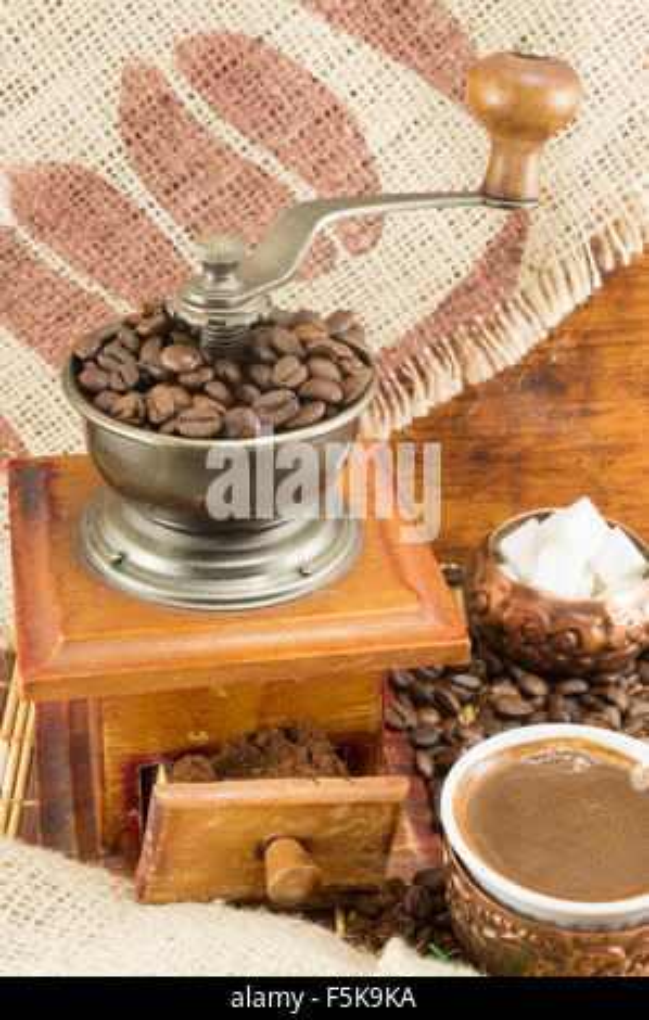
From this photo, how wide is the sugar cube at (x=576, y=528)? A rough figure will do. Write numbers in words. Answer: Two centimetres
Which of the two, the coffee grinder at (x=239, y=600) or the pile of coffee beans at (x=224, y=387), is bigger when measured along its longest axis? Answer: The coffee grinder
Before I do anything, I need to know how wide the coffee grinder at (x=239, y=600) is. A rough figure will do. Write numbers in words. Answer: Thirteen centimetres
